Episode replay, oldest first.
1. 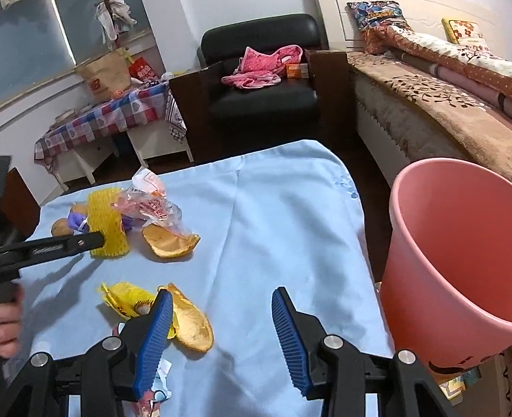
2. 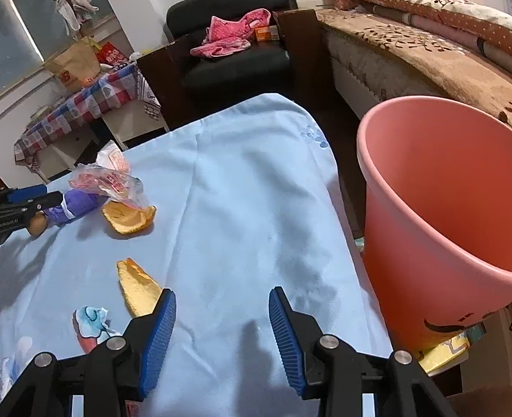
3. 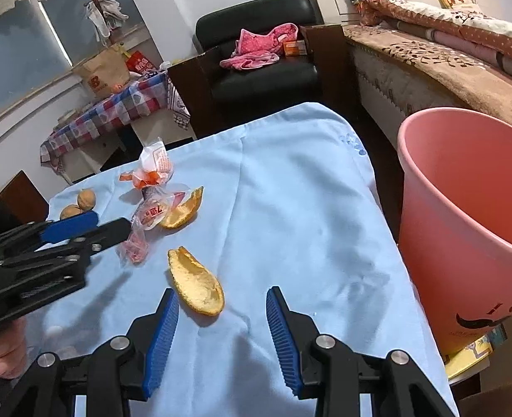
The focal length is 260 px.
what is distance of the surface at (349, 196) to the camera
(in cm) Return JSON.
{"value_cm": 20.5}

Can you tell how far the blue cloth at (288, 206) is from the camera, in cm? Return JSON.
{"value_cm": 22.7}

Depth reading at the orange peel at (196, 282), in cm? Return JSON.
{"value_cm": 18.2}

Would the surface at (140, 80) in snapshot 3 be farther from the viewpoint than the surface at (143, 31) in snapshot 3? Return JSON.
{"value": false}

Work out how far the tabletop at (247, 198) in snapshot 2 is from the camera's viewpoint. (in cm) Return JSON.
{"value_cm": 22.3}

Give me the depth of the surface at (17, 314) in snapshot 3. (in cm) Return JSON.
{"value_cm": 7.7}

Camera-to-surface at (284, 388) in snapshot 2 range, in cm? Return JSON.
{"value_cm": 11.2}

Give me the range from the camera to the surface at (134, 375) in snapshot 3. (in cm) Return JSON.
{"value_cm": 5.7}

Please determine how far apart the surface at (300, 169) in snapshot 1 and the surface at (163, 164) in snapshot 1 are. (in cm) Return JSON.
{"value_cm": 145.8}

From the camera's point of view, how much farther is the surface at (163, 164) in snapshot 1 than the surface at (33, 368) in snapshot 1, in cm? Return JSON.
{"value_cm": 154.6}

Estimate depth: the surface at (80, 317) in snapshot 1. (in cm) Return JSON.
{"value_cm": 19.7}

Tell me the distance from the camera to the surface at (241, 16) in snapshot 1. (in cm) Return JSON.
{"value_cm": 146.2}

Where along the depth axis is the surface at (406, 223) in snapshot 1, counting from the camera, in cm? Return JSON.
{"value_cm": 25.2}

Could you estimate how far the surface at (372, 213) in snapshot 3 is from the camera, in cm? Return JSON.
{"value_cm": 18.4}

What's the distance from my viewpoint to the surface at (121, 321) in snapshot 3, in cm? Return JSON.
{"value_cm": 17.8}

